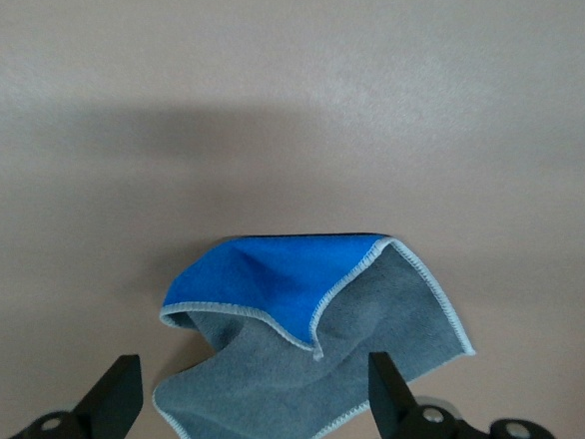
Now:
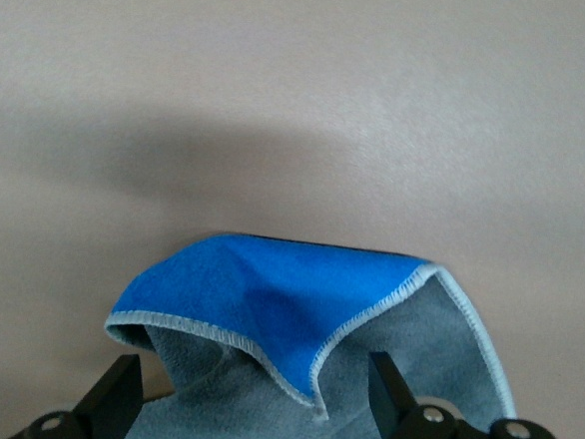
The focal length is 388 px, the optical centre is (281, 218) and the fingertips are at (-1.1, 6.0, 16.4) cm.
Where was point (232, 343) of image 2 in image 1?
[249, 314]
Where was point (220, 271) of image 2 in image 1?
[233, 267]
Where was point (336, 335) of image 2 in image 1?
[326, 299]
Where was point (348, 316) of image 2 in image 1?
[332, 284]
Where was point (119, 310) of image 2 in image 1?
[168, 304]
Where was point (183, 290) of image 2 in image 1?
[209, 284]
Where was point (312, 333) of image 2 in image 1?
[308, 300]
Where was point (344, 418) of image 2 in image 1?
[340, 356]
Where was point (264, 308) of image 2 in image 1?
[269, 287]
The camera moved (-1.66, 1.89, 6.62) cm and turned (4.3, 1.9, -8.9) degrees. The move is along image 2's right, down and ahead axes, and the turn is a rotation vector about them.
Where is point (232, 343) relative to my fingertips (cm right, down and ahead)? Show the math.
Match in image 1: (249, 314)
Lens distortion: small
Without the rotation = (249, 314) rotated by (-4.3, -1.9, 8.9) degrees = (218, 339)
Disparity in x = 218 − 232 = -14 px
Pixels from centre = 218 − 281 = -63 px
Depth = (focal length × move right − pixels from centre × move ahead) ÷ disparity = (388 × (-1.66) − (-63) × 6.62) ÷ (-14) = (-644.08 − (-417.06)) ÷ (-14) = -227.02 ÷ (-14) = 16.2 cm
Right of the camera = (x − centre x) × depth ÷ focal length = (232 − 281) × 16.2 ÷ 388 = -2.0 cm
Down from the camera = (y − centre y) × depth ÷ focal length = (343 − 218) × 16.2 ÷ 388 = 5.2 cm
Offset = (right, down, depth) − fingertips = (-2.0, 5.2, 16.2) − (-1.1, 6.0, 16.4) = (-0.9, -0.8, -0.2) cm
Between the fingers? yes
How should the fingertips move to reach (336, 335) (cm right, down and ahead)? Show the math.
Match in image 1: (326, 299)
Lens distortion: small
Without the rotation = (326, 299) rotated by (-4.3, -1.9, 8.9) degrees = (298, 335)
Disparity in x = 298 − 336 = -38 px
Pixels from centre = 298 − 281 = 17 px
Depth = (focal length × move right − pixels from centre × move ahead) ÷ disparity = (388 × (-1.66) − 17 × 6.62) ÷ (-38) = (-644.08 − 112.54) ÷ (-38) = -756.62 ÷ (-38) = 19.9 cm
Right of the camera = (x − centre x) × depth ÷ focal length = (336 − 281) × 19.9 ÷ 388 = 2.8 cm
Down from the camera = (y − centre y) × depth ÷ focal length = (335 − 218) × 19.9 ÷ 388 = 6.0 cm
Offset = (right, down, depth) − fingertips = (2.8, 6.0, 19.9) − (-1.1, 6.0, 16.4) = (3.9, 0.0, 3.5) cm
Between the fingers? no
